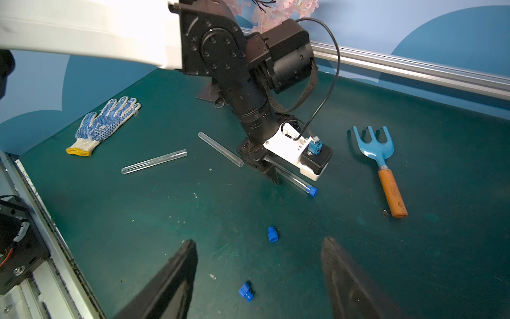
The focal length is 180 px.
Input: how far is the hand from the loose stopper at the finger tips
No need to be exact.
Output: Approximately 225 millimetres.
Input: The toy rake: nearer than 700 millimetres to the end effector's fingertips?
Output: Yes.
